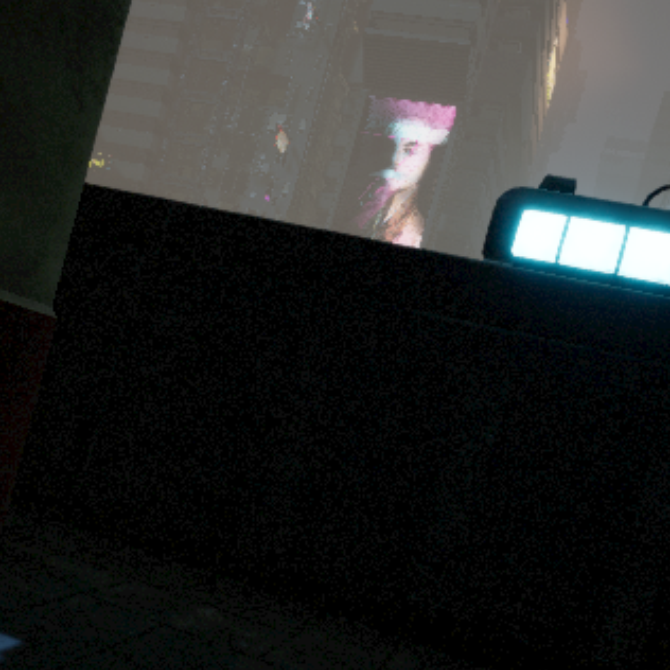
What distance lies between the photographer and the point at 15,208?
3202 millimetres

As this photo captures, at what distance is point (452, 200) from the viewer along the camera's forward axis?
63.0 metres

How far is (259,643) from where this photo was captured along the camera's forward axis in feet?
8.83

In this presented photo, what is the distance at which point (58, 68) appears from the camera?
332cm

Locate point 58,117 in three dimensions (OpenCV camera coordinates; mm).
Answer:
(-1240, -948, 3357)

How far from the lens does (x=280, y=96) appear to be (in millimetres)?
69912

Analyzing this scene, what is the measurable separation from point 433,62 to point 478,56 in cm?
485

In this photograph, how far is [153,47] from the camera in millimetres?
69506

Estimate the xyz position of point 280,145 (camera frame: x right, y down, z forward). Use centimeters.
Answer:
(-475, -1688, 6679)

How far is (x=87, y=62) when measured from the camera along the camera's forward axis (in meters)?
3.48

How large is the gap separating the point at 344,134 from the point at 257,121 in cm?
835

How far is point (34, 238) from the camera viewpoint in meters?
3.33

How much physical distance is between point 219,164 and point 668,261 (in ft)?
223

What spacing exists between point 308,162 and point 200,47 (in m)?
15.6

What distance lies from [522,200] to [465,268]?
1.48ft

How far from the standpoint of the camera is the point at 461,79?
197 feet

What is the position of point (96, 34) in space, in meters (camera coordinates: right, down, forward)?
(-1.09, -1.35, 3.50)
